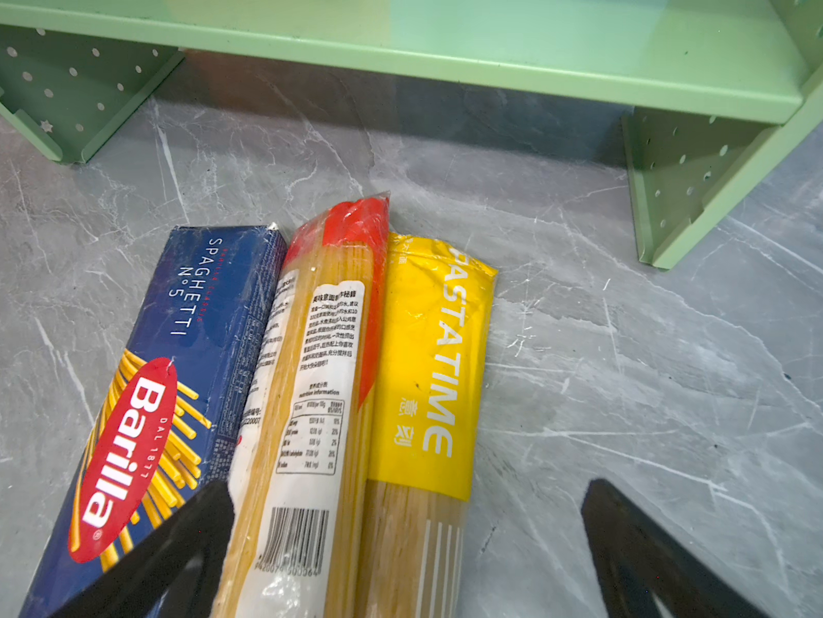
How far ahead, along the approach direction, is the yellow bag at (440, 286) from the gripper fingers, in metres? Roughly 0.137 metres.
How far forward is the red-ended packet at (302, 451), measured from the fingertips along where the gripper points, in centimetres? 4.6 centimetres forward.
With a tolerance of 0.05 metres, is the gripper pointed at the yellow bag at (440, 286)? Yes.
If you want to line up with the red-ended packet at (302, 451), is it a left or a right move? That's left.
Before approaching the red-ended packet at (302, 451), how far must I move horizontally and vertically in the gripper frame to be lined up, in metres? You'd move 0.046 metres left and 0.037 metres down.
